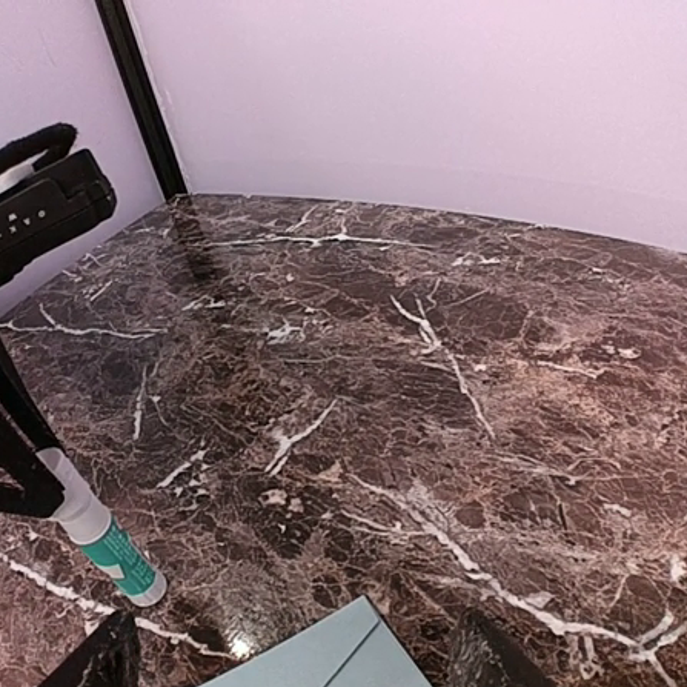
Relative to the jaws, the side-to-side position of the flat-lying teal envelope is 22mm to the right.
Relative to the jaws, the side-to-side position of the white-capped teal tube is 90mm to the left.
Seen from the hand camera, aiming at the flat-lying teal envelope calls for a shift down.
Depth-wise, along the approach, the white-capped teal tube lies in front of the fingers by 99mm.
